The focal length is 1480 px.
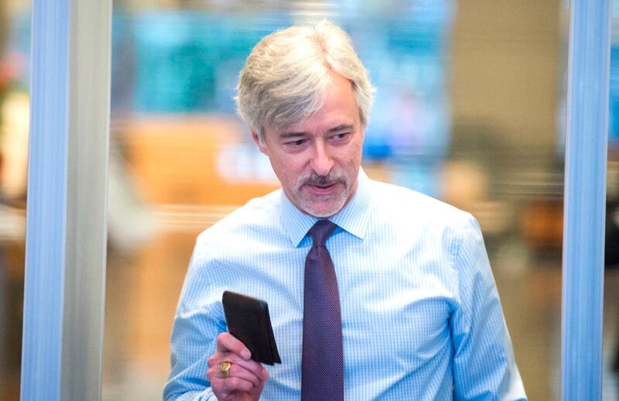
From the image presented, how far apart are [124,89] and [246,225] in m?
1.05

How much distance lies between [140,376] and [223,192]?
26.5 inches

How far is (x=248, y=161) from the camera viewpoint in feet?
15.7

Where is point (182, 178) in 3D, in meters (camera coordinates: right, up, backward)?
(-0.41, 0.07, -4.79)

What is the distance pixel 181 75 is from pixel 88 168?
0.42m

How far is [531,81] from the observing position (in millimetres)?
4617

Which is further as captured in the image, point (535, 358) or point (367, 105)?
point (535, 358)

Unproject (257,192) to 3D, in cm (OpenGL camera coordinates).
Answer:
(-17, 3, -480)

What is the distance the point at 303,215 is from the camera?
149 inches

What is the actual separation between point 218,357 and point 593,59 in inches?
66.8

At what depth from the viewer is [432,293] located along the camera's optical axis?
142 inches

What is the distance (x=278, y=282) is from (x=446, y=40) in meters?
1.23

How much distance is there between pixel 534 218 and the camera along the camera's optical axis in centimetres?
461

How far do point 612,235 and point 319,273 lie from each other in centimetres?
125

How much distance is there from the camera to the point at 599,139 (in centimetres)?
437

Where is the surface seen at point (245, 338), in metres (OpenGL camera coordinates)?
(-0.13, -0.29, -3.09)

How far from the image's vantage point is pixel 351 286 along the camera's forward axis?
370 cm

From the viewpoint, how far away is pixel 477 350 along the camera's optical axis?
3.59 metres

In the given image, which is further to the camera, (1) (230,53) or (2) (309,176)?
(1) (230,53)

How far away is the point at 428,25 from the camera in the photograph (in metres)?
4.63

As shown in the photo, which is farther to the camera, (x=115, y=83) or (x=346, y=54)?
(x=115, y=83)
